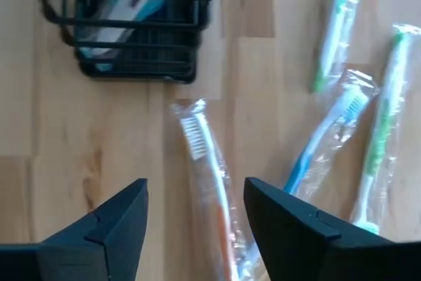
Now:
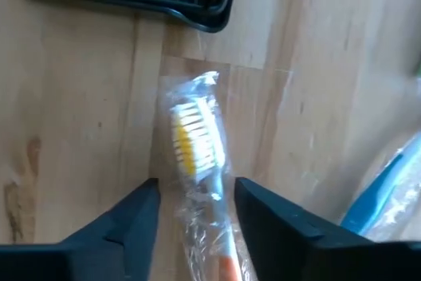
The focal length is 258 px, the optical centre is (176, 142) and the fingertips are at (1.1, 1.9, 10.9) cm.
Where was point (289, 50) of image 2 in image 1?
[233, 88]
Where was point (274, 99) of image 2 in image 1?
[230, 114]
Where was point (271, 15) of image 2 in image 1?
[221, 72]
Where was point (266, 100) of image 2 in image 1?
[226, 114]
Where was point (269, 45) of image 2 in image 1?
[221, 87]
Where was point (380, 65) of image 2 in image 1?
[291, 88]
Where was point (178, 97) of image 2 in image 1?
[182, 115]
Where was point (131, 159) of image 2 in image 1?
[153, 155]
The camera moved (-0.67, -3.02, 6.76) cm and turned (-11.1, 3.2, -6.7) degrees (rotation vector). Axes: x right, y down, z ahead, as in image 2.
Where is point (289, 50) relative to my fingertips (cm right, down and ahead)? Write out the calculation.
In image 1: (233, 88)
Lens distortion: small
Without the rotation = (233, 88) rotated by (11.1, -3.2, 6.7) degrees = (230, 41)
Shift in x = 230 − 289 = -59 px
Pixels from centre = 230 − 176 = 54 px
Depth = (focal length × move right − pixels from centre × move ahead) ÷ shift = (258 × (-0.67) − 54 × 6.76) ÷ (-59) = (-172.86 − 365.04) ÷ (-59) = -537.9 ÷ (-59) = 9.1 cm
Right of the camera = (x − centre x) × depth ÷ focal length = (289 − 176) × 9.1 ÷ 258 = 4.0 cm
Down from the camera = (y − centre y) × depth ÷ focal length = (50 − 142) × 9.1 ÷ 258 = -3.2 cm
Offset = (right, down, depth) − fingertips = (4.0, -3.2, 9.1) − (1.1, 1.9, 10.9) = (2.9, -5.1, -1.8) cm
Would closing now pinch that exact spot? no
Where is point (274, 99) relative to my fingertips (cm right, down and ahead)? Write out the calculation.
In image 1: (230, 114)
Lens distortion: small
Without the rotation = (230, 114) rotated by (11.1, -3.2, 6.7) degrees = (223, 68)
Shift in x = 223 − 274 = -51 px
Pixels from centre = 223 − 176 = 47 px
Depth = (focal length × move right − pixels from centre × move ahead) ÷ shift = (258 × (-0.67) − 47 × 6.76) ÷ (-51) = (-172.86 − 317.72) ÷ (-51) = -490.58 ÷ (-51) = 9.6 cm
Right of the camera = (x − centre x) × depth ÷ focal length = (274 − 176) × 9.6 ÷ 258 = 3.6 cm
Down from the camera = (y − centre y) × depth ÷ focal length = (99 − 142) × 9.6 ÷ 258 = -1.6 cm
Offset = (right, down, depth) − fingertips = (3.6, -1.6, 9.6) − (1.1, 1.9, 10.9) = (2.5, -3.5, -1.3) cm
Would closing now pinch that exact spot? no
